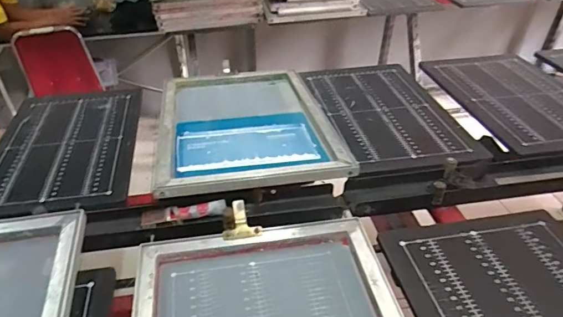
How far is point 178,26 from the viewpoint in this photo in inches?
74.64

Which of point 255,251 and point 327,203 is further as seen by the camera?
point 327,203

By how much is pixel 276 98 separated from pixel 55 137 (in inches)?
27.79

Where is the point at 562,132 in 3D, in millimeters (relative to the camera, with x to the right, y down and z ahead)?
(852, -79, 1300)

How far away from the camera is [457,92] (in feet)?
4.86

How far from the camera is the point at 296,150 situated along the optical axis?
3.565 ft

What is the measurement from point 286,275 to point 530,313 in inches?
17.68

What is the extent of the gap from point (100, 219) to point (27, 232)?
0.15 metres

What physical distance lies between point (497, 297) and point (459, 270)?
0.261ft

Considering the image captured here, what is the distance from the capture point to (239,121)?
124.2cm

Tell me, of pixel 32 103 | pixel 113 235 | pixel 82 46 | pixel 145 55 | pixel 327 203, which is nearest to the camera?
pixel 113 235

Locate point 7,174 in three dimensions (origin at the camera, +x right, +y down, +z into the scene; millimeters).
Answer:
(-774, 44, 1104)

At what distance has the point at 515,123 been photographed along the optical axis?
129.8 centimetres

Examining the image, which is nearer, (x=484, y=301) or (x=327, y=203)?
(x=484, y=301)

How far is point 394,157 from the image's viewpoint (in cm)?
113.9

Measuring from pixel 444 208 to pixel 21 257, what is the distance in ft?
3.21

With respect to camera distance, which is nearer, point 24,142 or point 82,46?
point 24,142

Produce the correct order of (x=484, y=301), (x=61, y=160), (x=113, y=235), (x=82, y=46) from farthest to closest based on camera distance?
1. (x=82, y=46)
2. (x=61, y=160)
3. (x=113, y=235)
4. (x=484, y=301)

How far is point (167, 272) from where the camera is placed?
79.8cm

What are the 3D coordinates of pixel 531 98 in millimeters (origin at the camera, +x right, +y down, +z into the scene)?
(818, -197, 1401)

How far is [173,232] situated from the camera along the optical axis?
88.1 cm

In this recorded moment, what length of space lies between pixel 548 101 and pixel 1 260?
1.62m

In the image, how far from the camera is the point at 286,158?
1054 mm
